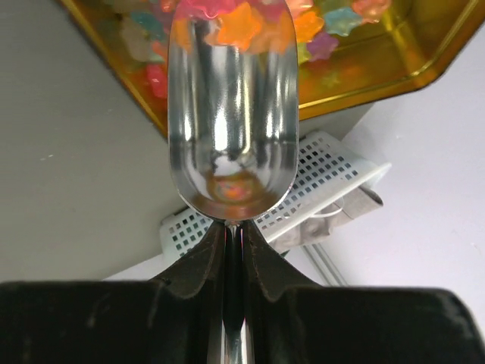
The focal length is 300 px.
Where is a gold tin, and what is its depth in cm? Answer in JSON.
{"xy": [392, 57], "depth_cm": 19.6}
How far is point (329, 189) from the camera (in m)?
0.371
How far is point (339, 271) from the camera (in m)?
0.669
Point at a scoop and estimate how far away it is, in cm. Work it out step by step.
Pixel: (233, 86)
Edge pixels: (231, 20), (235, 220)
Apparent size = sqrt((235 - 231)^2 + (220 - 20)^2) = 200 px
Real size: about 7.1 cm
Distance from the camera = focal length * real size / apparent size = 300 * 7.1 / 200 = 10.7 cm
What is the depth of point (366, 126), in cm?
51.3
